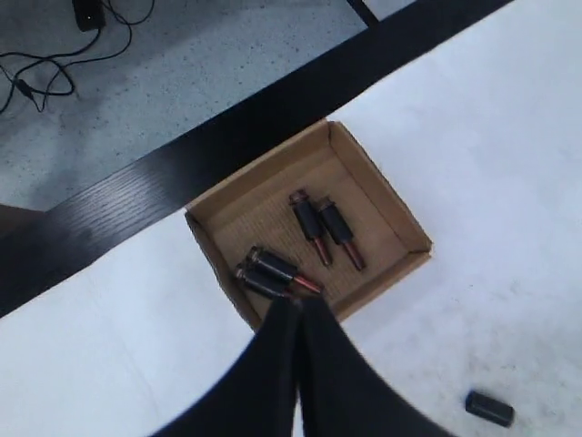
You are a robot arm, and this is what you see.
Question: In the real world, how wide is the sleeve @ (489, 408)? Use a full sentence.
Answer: The real-world width of the sleeve @ (489, 408) is close to 18 millimeters.

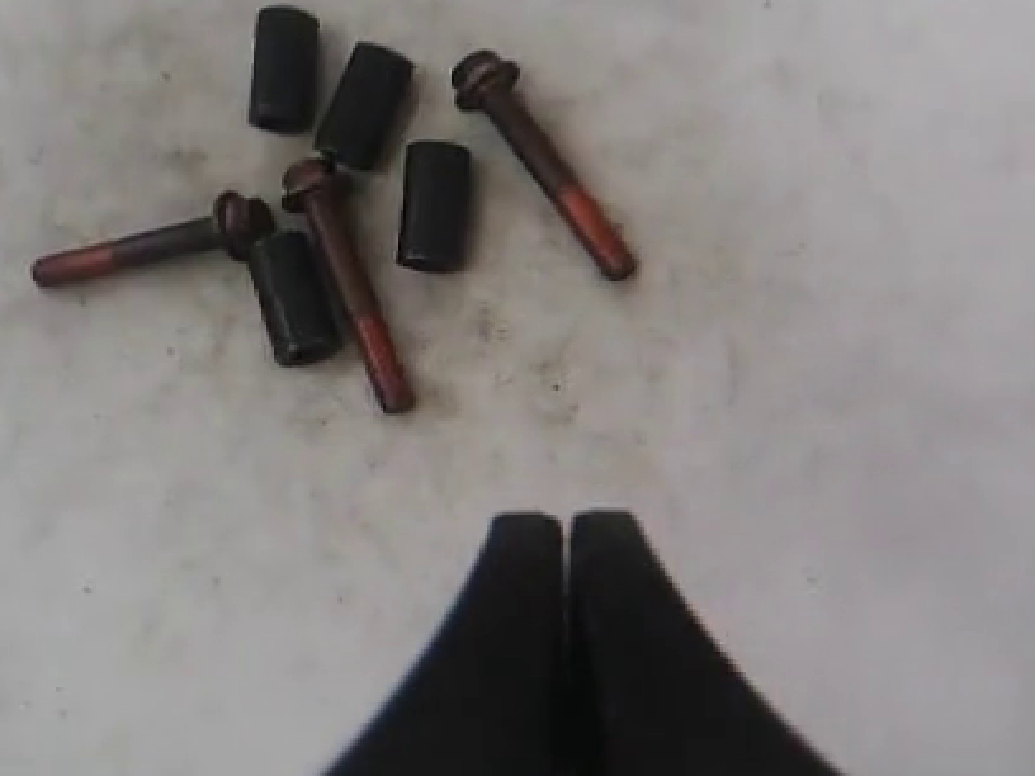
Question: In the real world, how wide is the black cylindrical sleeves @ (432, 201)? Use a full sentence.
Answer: The real-world width of the black cylindrical sleeves @ (432, 201) is close to 21 millimeters.

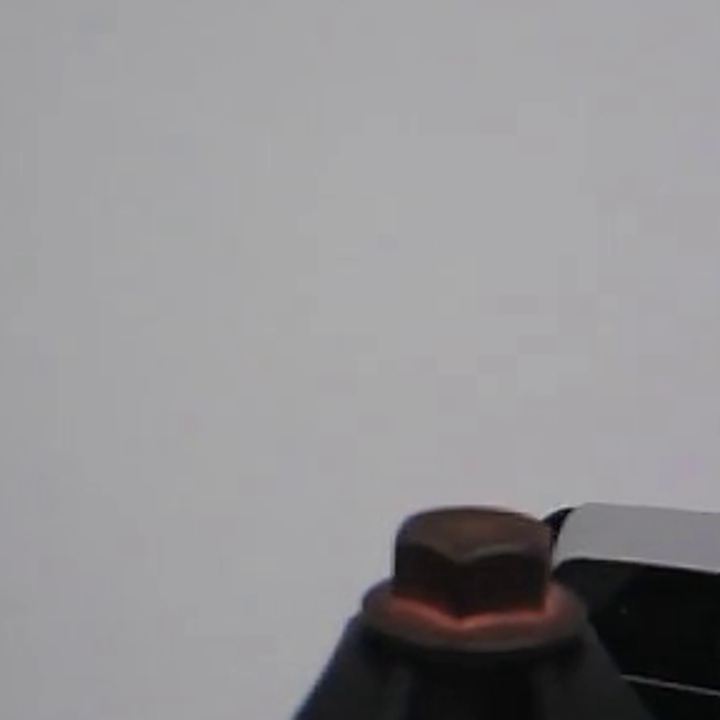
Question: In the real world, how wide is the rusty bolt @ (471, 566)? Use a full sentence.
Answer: The real-world width of the rusty bolt @ (471, 566) is close to 14 millimeters.

